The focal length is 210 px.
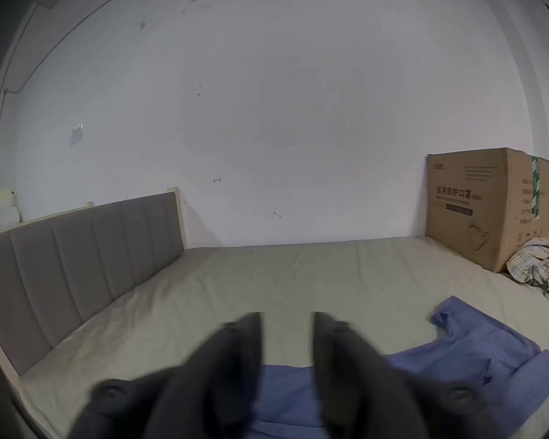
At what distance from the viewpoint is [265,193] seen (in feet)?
3.80

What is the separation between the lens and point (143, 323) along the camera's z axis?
1.620ft

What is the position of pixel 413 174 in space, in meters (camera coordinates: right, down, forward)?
(0.807, -0.270, 1.041)

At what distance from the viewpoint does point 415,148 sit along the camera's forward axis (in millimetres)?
1007

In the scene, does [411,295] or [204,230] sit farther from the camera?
[204,230]

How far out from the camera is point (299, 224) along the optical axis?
1.17 metres

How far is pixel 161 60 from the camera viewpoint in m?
1.05

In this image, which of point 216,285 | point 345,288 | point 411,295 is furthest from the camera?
point 216,285

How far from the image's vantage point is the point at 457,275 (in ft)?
1.86

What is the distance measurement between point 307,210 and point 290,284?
1.771 ft

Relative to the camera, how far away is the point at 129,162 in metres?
1.20

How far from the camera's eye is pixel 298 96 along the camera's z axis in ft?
3.37

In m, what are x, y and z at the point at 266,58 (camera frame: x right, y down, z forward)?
(-0.058, -0.935, 0.994)

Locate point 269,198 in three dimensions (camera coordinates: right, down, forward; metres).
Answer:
(-0.029, -0.114, 1.162)

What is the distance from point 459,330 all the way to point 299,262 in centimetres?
67.3

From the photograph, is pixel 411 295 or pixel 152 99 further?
pixel 152 99

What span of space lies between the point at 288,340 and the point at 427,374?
0.31m

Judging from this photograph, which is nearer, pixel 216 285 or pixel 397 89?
pixel 216 285

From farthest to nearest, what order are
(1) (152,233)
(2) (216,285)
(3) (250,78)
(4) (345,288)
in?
(3) (250,78), (1) (152,233), (2) (216,285), (4) (345,288)

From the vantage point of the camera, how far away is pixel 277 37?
0.95 m

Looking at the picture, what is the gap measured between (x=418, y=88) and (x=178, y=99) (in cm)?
147.5

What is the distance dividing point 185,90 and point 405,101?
1320 mm

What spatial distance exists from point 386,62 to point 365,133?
509 mm
